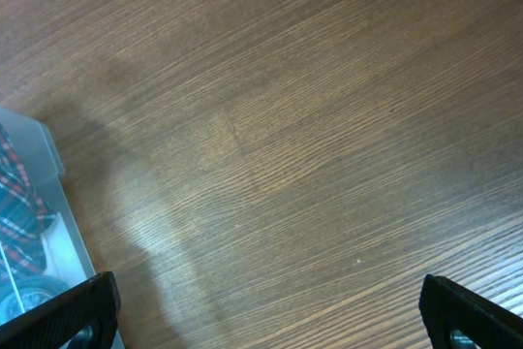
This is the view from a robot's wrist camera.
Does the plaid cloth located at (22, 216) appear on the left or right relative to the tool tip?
left
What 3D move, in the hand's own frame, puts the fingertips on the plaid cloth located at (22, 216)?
22.9 cm left / 8.0 cm down / 16.4 cm forward
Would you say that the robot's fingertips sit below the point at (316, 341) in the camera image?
no
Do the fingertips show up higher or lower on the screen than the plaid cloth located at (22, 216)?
lower
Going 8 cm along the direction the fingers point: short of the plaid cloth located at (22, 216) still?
yes
